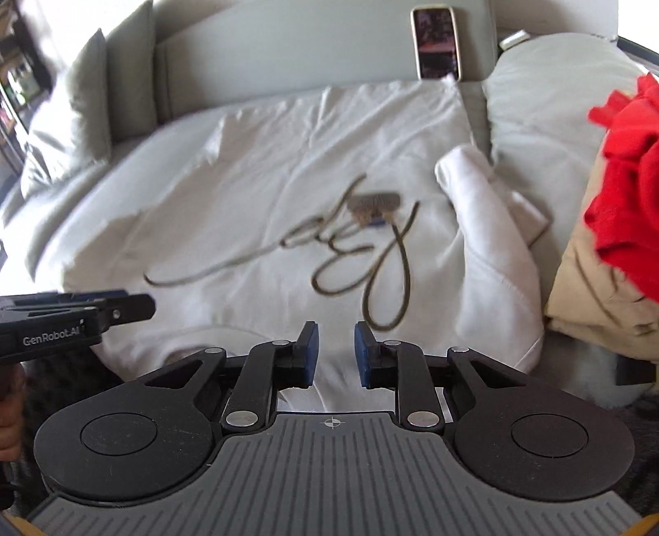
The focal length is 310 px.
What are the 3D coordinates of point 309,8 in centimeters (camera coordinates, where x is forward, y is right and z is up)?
(46.2, -5.7, 52.5)

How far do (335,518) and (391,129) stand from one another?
1.457 feet

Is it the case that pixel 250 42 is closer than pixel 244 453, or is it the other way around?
pixel 244 453

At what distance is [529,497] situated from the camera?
0.108 ft

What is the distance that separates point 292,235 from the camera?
319 millimetres

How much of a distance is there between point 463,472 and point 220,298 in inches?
10.88

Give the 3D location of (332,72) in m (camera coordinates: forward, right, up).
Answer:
(0.528, -0.009, 0.388)

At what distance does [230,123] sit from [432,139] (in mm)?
409

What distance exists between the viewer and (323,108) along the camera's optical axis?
1.626 feet

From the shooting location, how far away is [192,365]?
0.078 m

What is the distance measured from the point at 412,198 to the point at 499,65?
1.233 ft

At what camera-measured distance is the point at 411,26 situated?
42.5cm

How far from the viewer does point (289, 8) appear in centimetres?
47.1

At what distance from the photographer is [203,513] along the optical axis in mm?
32

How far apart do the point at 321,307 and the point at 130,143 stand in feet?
2.855

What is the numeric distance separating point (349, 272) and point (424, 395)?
0.203 m

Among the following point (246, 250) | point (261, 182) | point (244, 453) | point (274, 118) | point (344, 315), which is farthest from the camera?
point (274, 118)

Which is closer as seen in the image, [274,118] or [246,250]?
[246,250]

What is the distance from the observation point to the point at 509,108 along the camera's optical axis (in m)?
0.352

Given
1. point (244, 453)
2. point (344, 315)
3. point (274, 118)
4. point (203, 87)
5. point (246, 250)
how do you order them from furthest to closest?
point (203, 87) → point (274, 118) → point (246, 250) → point (344, 315) → point (244, 453)

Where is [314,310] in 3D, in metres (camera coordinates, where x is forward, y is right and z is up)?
(0.249, -0.018, -0.036)

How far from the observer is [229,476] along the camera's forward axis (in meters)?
0.041
